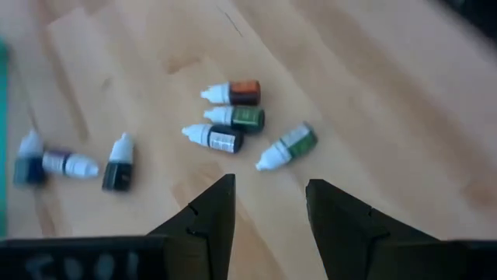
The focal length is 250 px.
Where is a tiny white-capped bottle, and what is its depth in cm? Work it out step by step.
Location: (297, 142)
Opposite edges: (256, 168), (314, 132)
Span in the image = √((314 - 256)² + (168 - 132)²) = 68 px
Physical span ≈ 4.9 cm
Distance from the camera = focal length · physical span / span in the image = 250 · 4.9 / 68 = 18.0 cm
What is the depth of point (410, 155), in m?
0.183
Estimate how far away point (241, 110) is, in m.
0.192
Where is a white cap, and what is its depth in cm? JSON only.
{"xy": [216, 94], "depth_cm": 20.3}
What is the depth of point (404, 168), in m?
0.181
